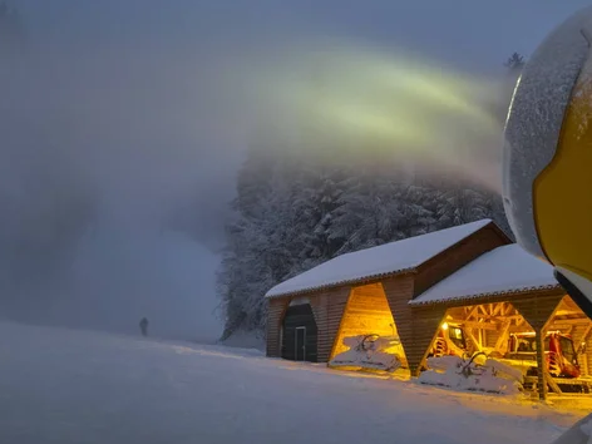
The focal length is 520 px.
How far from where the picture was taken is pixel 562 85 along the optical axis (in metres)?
2.63

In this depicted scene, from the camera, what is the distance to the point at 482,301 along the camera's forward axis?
15124 millimetres

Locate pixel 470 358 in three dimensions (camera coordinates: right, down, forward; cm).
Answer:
(526, 409, 1557)

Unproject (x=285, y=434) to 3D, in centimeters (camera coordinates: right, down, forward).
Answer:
(-10, 210, 524)

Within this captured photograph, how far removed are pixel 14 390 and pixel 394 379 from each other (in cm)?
1239

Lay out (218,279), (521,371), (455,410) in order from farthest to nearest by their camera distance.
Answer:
1. (218,279)
2. (521,371)
3. (455,410)

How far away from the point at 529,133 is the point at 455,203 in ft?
114

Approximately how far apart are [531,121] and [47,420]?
15.5ft

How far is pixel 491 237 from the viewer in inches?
797

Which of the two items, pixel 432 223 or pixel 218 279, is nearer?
pixel 432 223

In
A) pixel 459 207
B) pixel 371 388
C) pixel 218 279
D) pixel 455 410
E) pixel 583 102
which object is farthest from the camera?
pixel 218 279

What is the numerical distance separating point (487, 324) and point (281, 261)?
78.2ft

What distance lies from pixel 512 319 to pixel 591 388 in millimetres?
3279

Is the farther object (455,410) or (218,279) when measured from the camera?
(218,279)

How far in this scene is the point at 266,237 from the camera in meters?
43.1

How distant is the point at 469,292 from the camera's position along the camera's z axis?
1548 cm

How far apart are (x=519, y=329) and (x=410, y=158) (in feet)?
73.8

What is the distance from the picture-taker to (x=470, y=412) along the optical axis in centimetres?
915

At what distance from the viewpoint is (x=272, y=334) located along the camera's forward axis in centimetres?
2504

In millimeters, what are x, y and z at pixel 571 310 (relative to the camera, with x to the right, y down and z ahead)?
(8819, 2835, 16374)

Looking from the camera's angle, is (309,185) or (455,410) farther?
(309,185)

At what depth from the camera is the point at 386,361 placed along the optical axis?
61.6ft

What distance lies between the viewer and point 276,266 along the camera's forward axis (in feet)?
137
